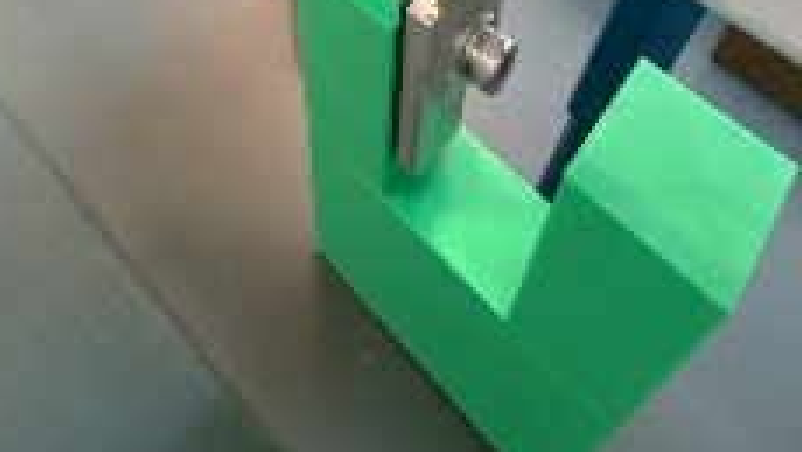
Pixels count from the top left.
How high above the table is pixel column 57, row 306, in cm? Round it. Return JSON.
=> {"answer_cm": 3}
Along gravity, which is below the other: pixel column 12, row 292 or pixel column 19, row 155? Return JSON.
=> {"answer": "pixel column 19, row 155"}
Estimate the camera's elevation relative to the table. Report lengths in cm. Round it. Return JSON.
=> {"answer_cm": 18}
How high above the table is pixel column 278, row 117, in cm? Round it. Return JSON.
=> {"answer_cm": 0}
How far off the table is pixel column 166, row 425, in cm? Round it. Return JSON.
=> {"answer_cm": 3}
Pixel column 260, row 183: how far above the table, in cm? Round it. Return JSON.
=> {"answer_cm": 0}
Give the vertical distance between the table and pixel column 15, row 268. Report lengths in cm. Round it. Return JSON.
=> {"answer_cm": 3}
